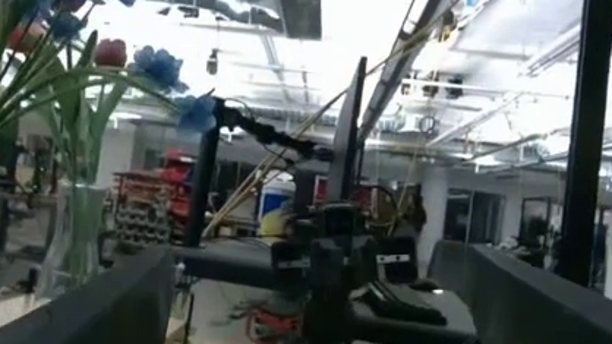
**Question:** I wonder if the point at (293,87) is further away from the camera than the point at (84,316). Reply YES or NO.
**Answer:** YES

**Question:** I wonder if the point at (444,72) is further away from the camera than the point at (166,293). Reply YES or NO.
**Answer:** YES

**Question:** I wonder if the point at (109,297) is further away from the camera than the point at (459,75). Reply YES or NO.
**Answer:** NO

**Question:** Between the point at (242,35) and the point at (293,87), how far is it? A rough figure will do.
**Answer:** 0.7m

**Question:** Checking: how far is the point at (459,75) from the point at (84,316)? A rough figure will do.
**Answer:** 5.0m

